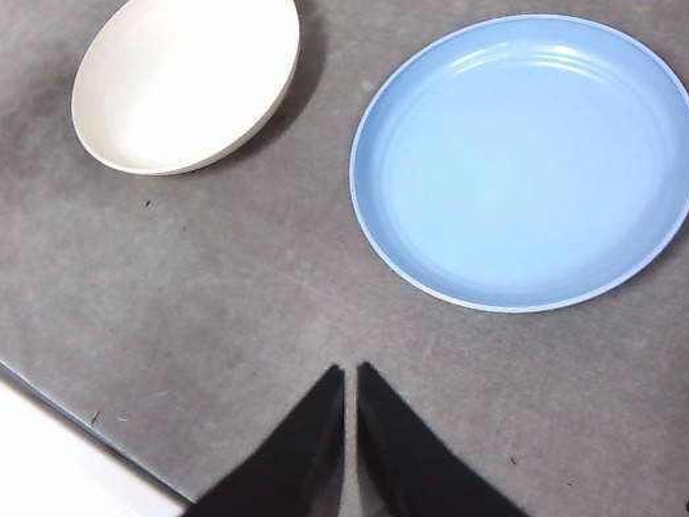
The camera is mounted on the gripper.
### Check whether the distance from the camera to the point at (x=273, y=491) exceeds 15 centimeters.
No.

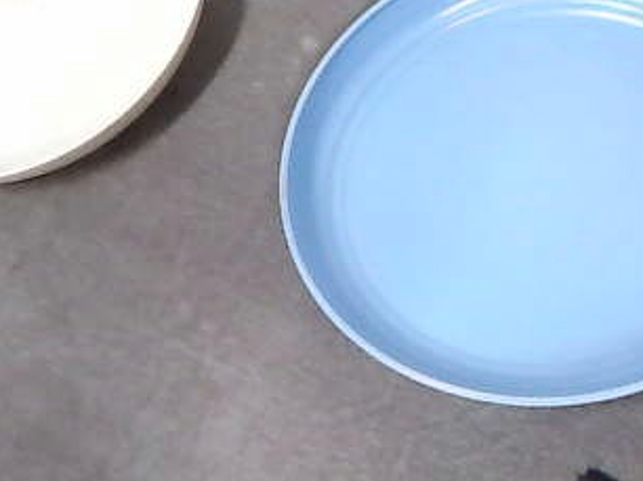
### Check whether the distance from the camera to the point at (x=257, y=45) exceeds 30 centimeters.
Yes.

